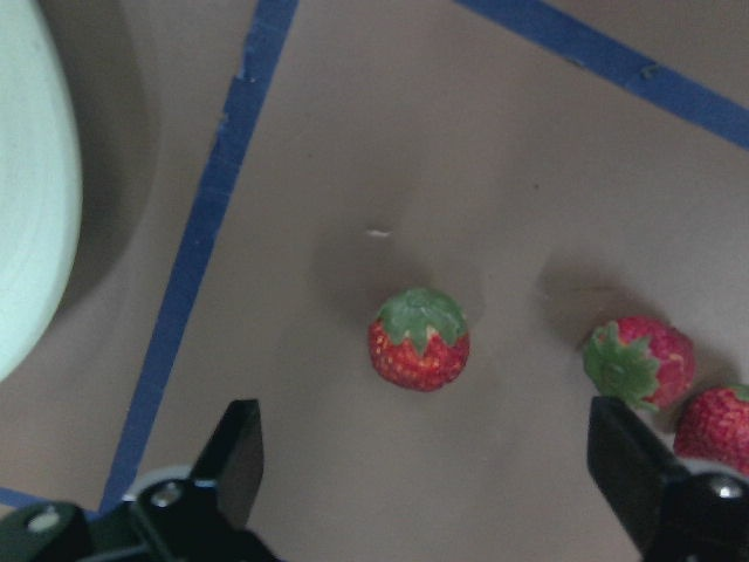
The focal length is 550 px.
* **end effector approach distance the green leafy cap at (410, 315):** 0.3 in
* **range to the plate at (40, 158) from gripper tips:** 4.9 in
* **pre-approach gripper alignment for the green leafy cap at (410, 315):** left 0.1 in, up 1.1 in
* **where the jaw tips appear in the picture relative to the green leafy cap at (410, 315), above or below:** below
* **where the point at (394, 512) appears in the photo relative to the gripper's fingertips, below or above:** below
